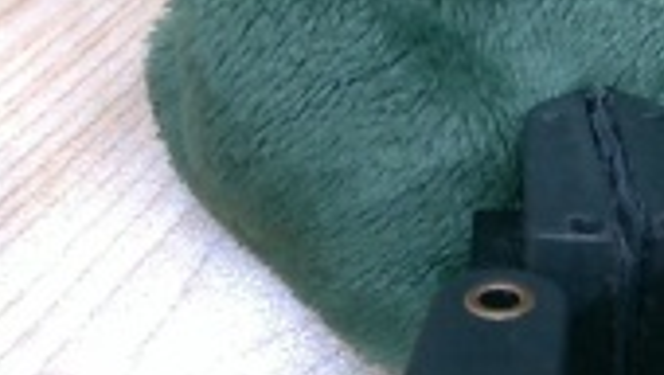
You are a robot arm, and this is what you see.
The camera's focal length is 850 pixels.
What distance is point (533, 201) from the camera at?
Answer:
About 0.08m
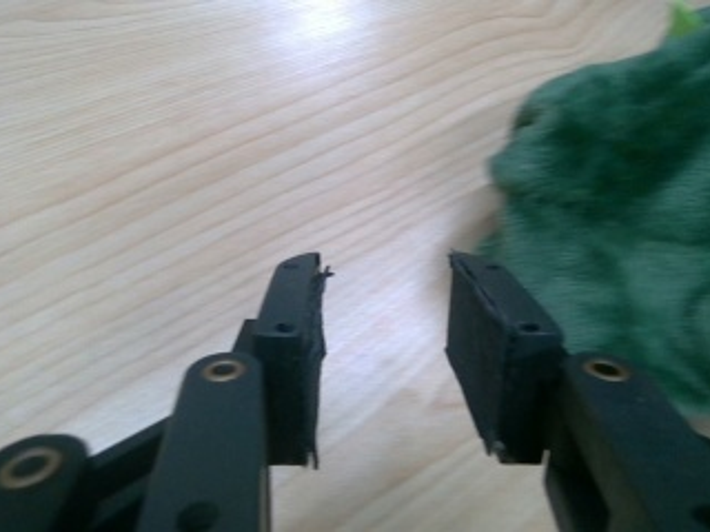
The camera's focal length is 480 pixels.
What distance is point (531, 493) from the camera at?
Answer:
About 0.14m
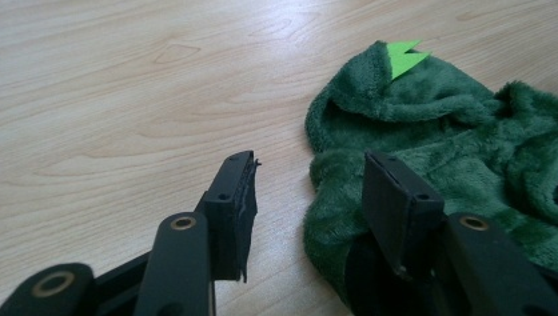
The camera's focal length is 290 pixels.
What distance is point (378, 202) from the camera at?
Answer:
About 0.09m
